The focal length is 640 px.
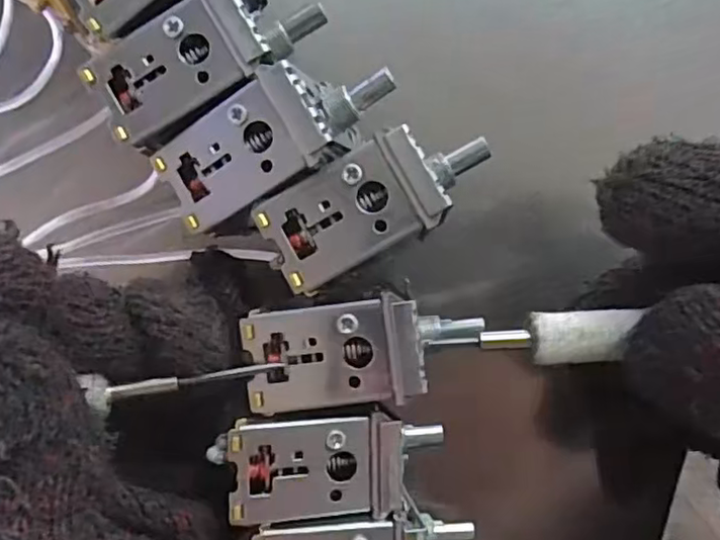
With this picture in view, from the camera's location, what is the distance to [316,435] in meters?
0.140

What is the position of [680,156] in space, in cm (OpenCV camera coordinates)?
(6.4, -2.3, 12.7)

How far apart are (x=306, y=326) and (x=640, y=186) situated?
0.242 ft

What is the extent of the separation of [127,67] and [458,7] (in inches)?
50.65

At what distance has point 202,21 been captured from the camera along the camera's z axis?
0.449 ft

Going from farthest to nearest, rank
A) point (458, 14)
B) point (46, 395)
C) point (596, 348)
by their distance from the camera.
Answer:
point (458, 14) > point (596, 348) > point (46, 395)

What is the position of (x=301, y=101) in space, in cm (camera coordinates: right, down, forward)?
(-1.2, -3.4, 13.0)

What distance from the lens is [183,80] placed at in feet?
0.451

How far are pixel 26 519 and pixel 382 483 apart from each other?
0.071 meters

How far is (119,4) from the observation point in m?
0.138

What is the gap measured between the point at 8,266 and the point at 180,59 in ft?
0.184

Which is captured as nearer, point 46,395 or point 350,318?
point 46,395

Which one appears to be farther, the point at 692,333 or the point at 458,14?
the point at 458,14

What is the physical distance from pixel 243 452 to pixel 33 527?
42 mm

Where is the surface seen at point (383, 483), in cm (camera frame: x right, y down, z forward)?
(0.5, 4.8, 14.3)

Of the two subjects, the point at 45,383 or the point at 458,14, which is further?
the point at 458,14

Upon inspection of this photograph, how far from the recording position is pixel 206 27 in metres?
0.137

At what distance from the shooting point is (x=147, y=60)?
138 mm

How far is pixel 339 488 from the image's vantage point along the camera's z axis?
0.142m

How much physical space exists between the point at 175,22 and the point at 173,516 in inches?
4.24

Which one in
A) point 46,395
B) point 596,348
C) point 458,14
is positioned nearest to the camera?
point 46,395

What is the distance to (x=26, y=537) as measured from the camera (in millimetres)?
105

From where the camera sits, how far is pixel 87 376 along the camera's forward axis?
126 millimetres
